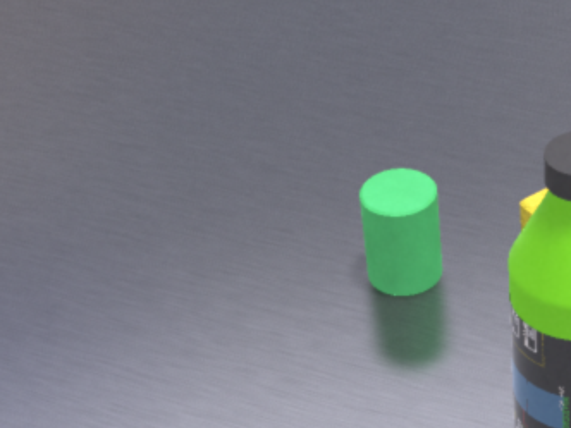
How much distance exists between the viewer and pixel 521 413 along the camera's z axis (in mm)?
714

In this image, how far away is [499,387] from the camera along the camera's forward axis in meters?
0.80

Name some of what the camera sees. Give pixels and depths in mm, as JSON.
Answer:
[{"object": "cylinder", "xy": [401, 231], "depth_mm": 833}]

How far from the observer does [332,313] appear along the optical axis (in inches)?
33.72

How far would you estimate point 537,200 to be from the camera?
84.7 centimetres

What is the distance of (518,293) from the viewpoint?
2.205 ft
